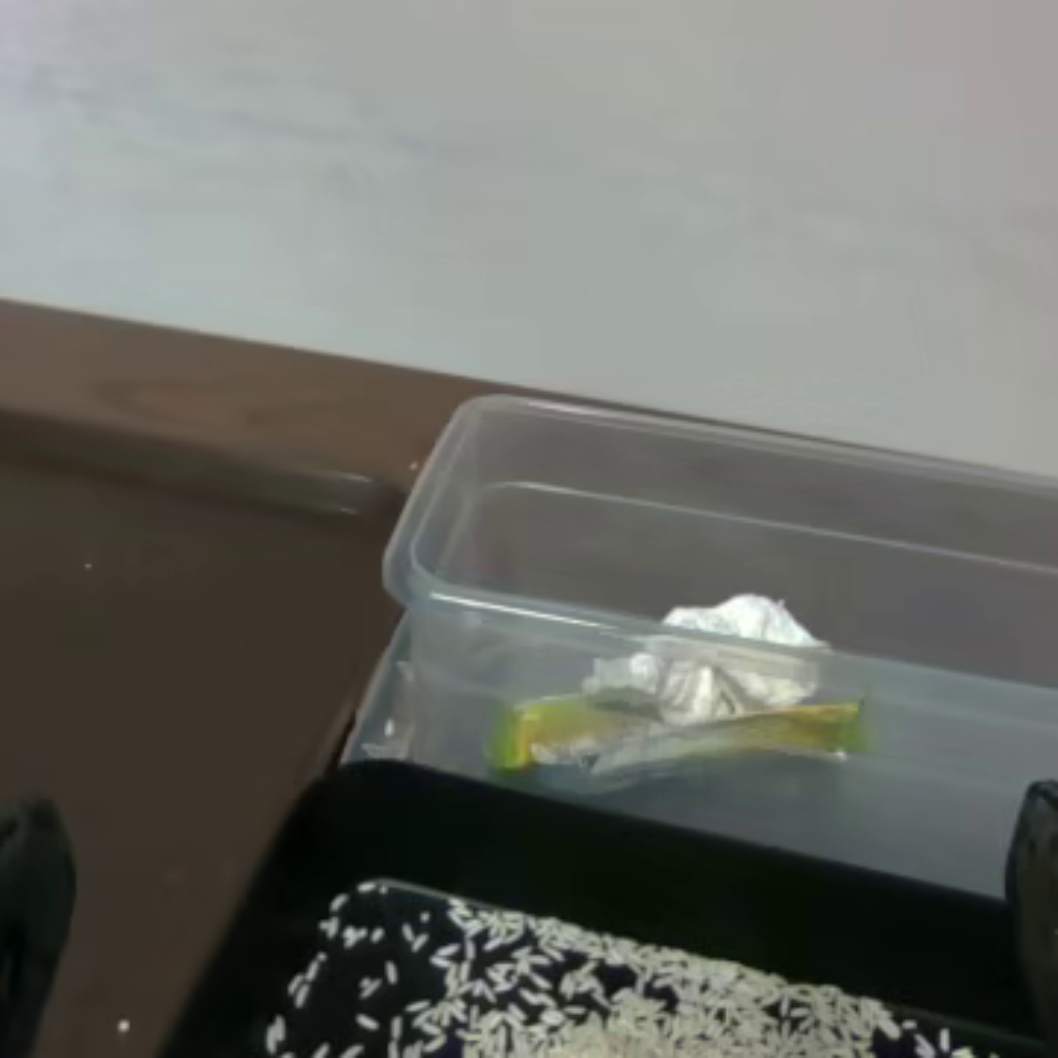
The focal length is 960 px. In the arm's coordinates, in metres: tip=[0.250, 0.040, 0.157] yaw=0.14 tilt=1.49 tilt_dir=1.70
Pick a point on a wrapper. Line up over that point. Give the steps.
Wrapper: at (695, 739)
Spot straight below the gripper: below the image
Offset right in the image ≈ 0.063 m
Offset up in the image ≈ 0.162 m
Image right, in the arm's axes = (cos(yaw), sin(yaw)) = (cos(0.14), sin(0.14)) = (0.990, 0.140)
Image up, in the arm's axes = (-sin(yaw), cos(yaw)) = (-0.140, 0.990)
Move = offset right × image right + offset up × image up = 0.063 × (0.990, 0.140) + 0.162 × (-0.140, 0.990) = (0.040, 0.169) m
New position = tip + move = (0.250, 0.040) + (0.040, 0.169) = (0.290, 0.209) m
Distance to move = √(0.040² + 0.169²) = 0.174 m
Lined up to begin with (within 0.02 m)? 0.174 ≥ 0.02, so no
